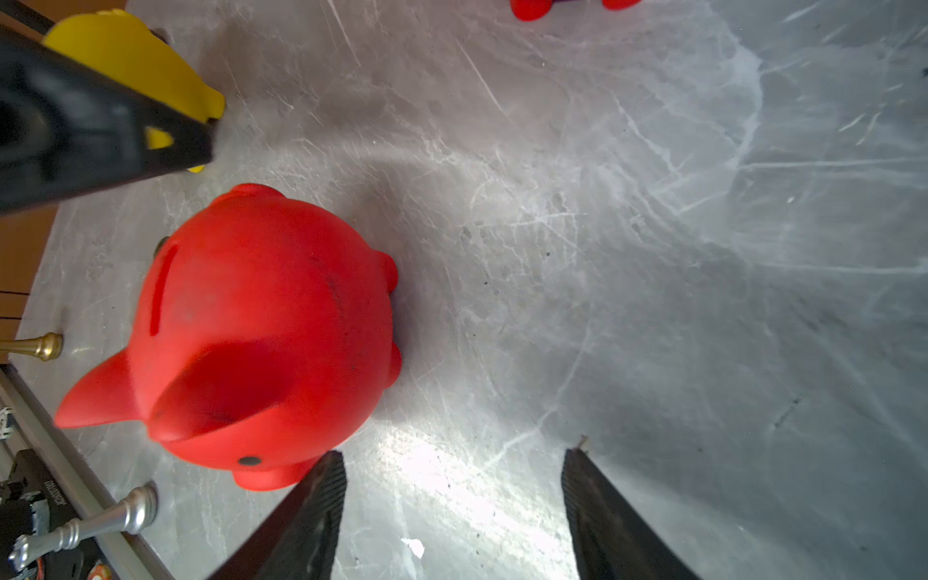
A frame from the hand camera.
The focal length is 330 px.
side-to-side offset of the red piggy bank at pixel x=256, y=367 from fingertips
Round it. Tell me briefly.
It comes to 7 cm left.
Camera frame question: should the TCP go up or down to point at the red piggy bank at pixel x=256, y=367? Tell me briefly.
It's up.
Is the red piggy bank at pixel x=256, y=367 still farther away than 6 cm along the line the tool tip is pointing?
no
